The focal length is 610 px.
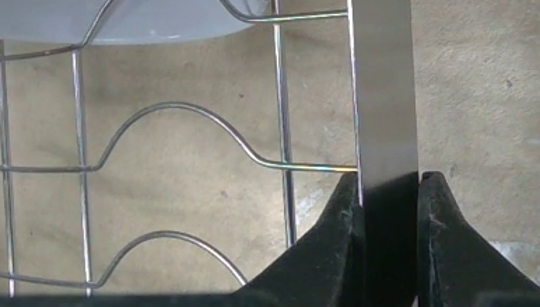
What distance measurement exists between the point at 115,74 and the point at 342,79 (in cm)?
10.9

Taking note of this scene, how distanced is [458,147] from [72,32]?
143 mm

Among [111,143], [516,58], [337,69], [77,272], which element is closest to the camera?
[516,58]

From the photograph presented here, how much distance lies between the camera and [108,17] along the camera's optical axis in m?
0.225

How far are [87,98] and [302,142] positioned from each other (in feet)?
0.367

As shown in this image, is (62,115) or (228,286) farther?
(62,115)

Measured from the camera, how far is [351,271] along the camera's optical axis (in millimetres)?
87

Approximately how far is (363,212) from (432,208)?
0.013 m

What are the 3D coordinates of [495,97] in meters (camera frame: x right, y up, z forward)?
(0.067, 0.016, 0.171)

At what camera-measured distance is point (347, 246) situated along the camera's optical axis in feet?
0.320

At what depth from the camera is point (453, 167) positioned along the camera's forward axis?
0.181m

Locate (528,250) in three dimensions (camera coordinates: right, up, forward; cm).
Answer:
(7.6, -2.9, 17.0)

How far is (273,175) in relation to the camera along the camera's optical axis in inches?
8.83

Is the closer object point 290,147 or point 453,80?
point 453,80

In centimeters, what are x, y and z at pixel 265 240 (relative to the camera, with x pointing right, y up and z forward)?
(-0.1, -3.2, 22.9)

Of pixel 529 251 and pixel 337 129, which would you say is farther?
pixel 337 129

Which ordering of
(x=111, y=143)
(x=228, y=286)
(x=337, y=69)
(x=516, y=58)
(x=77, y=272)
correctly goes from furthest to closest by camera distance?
(x=77, y=272), (x=111, y=143), (x=228, y=286), (x=337, y=69), (x=516, y=58)

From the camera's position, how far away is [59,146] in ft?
0.966

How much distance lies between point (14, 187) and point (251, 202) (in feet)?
0.462

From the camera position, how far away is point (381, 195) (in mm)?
119

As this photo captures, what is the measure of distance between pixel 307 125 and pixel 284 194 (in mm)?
26

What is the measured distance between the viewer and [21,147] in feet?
1.021

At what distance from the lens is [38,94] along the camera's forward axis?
301 millimetres
